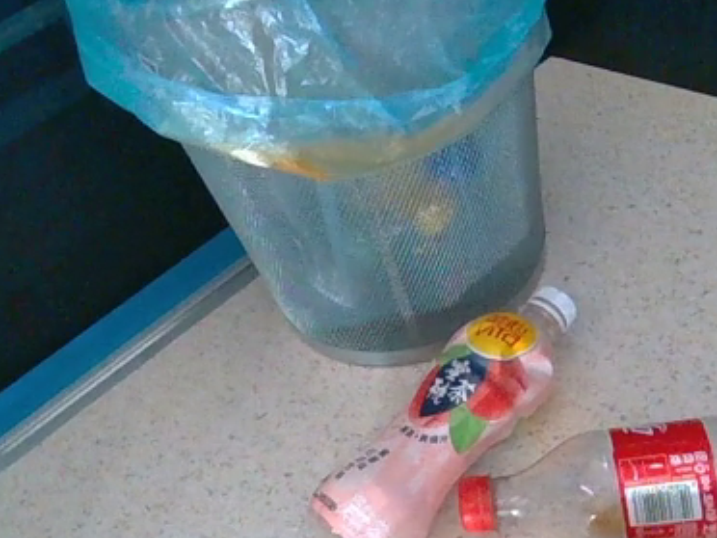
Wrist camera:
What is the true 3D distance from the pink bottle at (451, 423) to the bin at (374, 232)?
4.7 inches.
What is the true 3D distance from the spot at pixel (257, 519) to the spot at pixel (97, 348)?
11.2 inches.
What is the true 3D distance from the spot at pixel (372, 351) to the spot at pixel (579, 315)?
5.7 inches.
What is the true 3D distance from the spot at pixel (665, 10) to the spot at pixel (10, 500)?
25.8 inches.
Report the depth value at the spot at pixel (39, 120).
23.7 inches.
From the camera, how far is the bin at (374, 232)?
17.5 inches.
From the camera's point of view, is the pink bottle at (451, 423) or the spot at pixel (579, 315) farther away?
The spot at pixel (579, 315).
